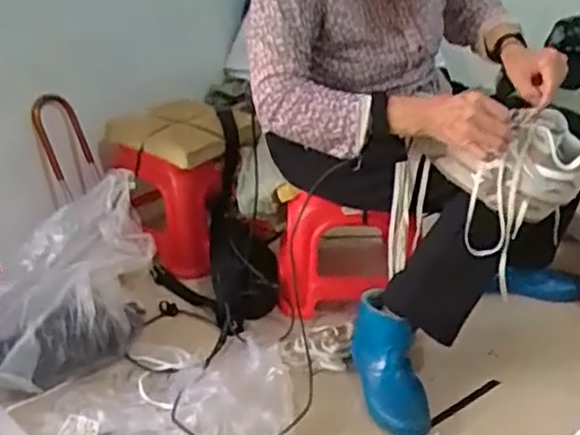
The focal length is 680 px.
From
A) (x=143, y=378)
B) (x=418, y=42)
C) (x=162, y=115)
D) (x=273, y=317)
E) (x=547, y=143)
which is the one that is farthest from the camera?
(x=162, y=115)

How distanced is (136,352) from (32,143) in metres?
0.461

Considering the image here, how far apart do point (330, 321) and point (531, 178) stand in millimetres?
527

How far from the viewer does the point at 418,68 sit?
112.2 centimetres

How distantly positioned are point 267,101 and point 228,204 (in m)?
0.533

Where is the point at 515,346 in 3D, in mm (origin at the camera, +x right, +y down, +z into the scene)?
(420, 241, 1242)

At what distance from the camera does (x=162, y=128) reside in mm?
1548

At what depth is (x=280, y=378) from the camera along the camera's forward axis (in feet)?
3.691

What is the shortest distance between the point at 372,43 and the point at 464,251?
353mm

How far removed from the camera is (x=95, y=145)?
147.7cm

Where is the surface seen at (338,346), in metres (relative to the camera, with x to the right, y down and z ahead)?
(0.088, 0.235, 1.230)

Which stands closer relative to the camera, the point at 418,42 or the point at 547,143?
the point at 547,143

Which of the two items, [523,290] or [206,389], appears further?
[523,290]

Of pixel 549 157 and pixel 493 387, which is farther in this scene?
pixel 493 387

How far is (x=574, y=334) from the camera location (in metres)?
1.234

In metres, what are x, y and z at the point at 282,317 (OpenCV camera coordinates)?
(-0.014, 0.198, 1.349)

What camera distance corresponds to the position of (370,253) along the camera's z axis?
167.1 cm

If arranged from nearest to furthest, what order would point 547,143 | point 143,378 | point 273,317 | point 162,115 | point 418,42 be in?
point 547,143 < point 418,42 < point 143,378 < point 273,317 < point 162,115

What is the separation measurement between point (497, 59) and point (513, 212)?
0.292 metres

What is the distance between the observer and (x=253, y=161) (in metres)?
1.431

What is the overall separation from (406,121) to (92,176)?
0.839 metres

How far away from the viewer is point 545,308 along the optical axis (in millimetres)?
1258

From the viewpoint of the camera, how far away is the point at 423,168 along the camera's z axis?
104.6 centimetres
